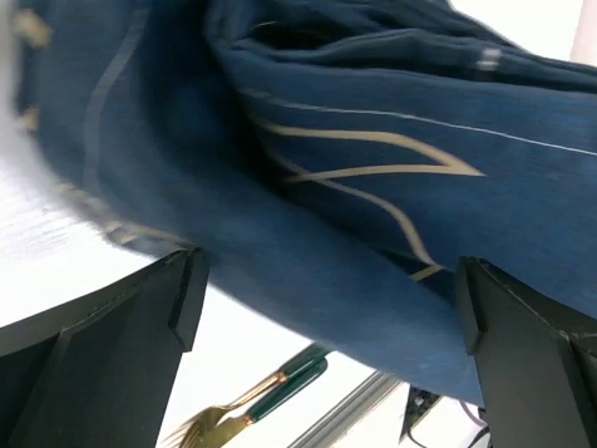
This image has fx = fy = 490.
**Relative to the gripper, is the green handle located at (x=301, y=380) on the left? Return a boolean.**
True

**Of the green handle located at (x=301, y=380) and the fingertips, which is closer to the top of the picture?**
The fingertips

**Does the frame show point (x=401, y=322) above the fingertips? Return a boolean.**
False

